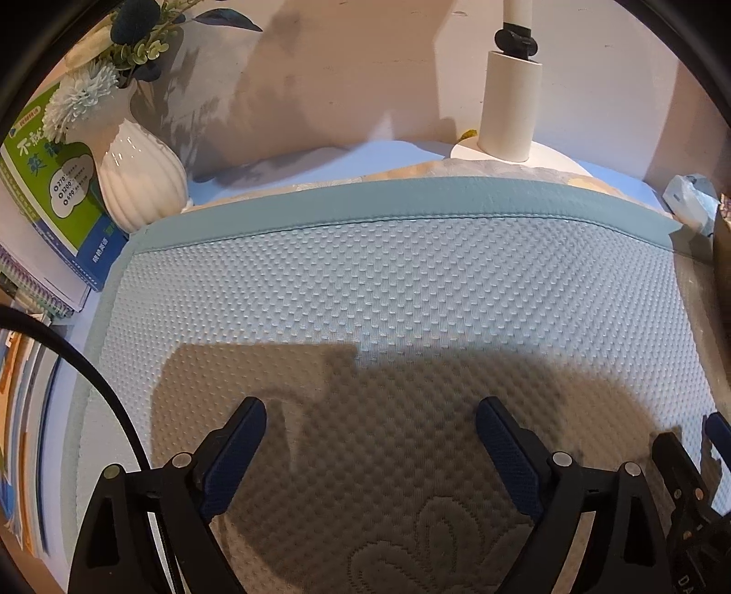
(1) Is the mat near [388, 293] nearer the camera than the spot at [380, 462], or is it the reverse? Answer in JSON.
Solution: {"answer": "spot at [380, 462]"}
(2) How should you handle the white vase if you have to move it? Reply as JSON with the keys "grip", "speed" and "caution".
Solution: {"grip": "gentle but secure, around the body", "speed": "slow", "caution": "keep it upright and avoid knocking the flowers or the books beside it"}
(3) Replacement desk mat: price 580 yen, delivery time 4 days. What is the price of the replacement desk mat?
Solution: The replacement desk mat costs 580 yen.
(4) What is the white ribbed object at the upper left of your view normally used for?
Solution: It is a vase, normally used for holding and displaying flowers.
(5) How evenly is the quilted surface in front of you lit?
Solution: It is lit unevenly, with a large dark shadow over the nearer part and brighter light farther back.
